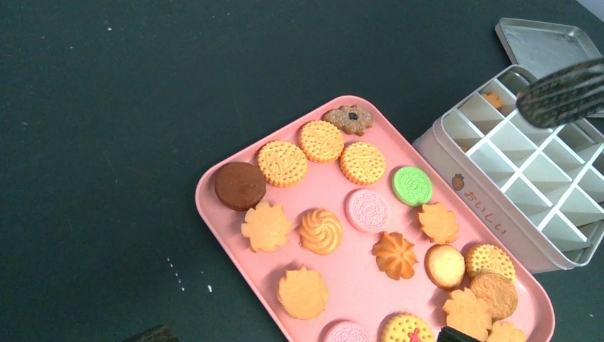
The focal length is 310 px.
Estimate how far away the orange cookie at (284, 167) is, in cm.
30.4
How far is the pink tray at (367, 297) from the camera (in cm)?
28.2
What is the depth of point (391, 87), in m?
0.39
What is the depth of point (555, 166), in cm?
31.5
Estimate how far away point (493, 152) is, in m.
0.31
